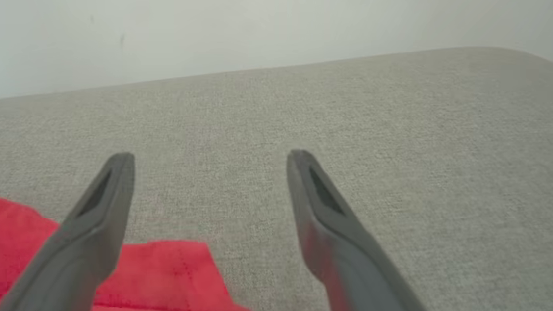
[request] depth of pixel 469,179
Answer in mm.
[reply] 251 millimeters
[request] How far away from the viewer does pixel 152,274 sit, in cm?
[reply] 16.1 centimeters
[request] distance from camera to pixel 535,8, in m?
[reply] 0.608 meters
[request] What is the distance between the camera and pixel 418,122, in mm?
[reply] 306 millimeters
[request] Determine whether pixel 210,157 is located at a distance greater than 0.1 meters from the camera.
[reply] yes
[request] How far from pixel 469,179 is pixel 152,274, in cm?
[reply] 19.5 centimeters
